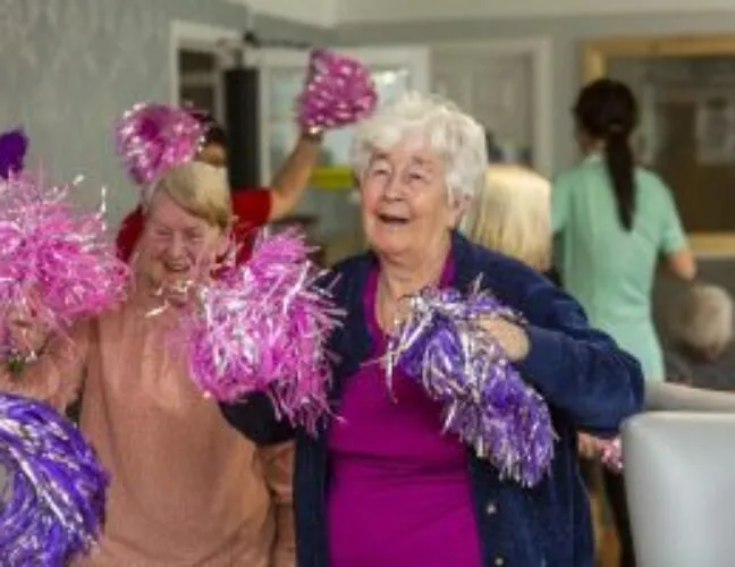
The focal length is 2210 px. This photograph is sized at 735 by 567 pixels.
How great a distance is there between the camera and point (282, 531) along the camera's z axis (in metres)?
3.33

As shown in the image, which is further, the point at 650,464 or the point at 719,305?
the point at 719,305

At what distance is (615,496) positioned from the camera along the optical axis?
5386 millimetres

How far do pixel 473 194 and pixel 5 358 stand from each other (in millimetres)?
633

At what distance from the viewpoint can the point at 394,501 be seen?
2.82 m

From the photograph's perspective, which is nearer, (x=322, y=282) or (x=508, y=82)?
(x=322, y=282)

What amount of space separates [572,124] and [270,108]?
1.67 meters

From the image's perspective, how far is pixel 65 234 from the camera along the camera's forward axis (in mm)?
2647

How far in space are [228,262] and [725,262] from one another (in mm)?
6729

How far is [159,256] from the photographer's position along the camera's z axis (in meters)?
3.03

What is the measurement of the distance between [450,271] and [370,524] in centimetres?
34

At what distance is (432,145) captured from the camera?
2.81 metres

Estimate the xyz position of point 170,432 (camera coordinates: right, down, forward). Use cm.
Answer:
(-27, 21, 306)

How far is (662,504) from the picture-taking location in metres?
2.77

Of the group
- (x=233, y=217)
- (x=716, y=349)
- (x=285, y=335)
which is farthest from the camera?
(x=716, y=349)

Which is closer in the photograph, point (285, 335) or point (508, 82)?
point (285, 335)

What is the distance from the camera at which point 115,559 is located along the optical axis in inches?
123

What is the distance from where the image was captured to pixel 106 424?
310 centimetres

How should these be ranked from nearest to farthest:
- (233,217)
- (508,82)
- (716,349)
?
(233,217), (716,349), (508,82)

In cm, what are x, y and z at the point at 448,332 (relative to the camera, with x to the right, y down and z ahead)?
(9, 5, 245)

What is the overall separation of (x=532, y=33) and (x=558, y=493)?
6665 mm

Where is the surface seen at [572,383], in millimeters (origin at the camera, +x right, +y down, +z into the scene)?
(245, 120, 2642)

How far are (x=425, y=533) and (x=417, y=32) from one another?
6.93m
